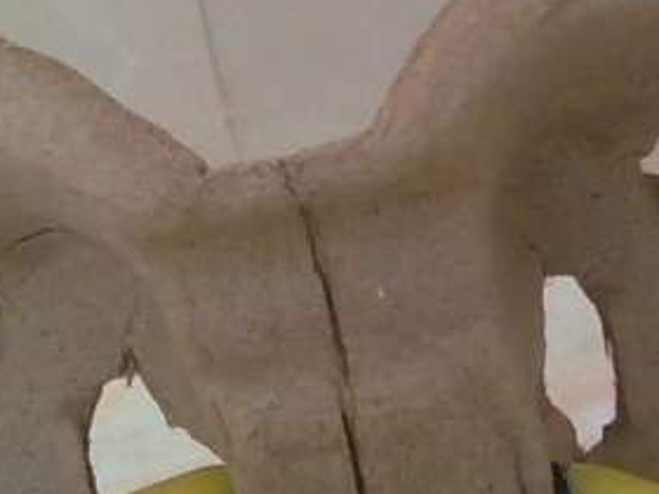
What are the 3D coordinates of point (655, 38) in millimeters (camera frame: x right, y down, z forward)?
(28, -18, 76)

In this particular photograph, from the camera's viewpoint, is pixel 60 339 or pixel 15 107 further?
pixel 60 339

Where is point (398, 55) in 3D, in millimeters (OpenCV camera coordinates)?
(14, -39, 183)

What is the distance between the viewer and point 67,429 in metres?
0.108

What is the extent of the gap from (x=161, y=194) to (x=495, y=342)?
0.095 feet

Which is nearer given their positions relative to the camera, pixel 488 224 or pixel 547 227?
pixel 488 224

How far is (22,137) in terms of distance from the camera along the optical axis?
73mm

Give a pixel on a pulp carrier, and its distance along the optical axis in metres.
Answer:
(354, 278), 0.074 metres

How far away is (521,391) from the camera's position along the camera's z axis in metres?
0.077

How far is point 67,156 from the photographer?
73 millimetres

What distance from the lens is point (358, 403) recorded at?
0.242 feet

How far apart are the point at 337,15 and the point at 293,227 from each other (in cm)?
11.5

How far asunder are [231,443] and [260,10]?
122 mm

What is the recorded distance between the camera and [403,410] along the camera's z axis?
74 millimetres

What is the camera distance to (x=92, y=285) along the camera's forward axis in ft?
0.343

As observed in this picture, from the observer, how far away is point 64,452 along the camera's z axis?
109 millimetres

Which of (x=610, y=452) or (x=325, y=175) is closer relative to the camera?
(x=325, y=175)
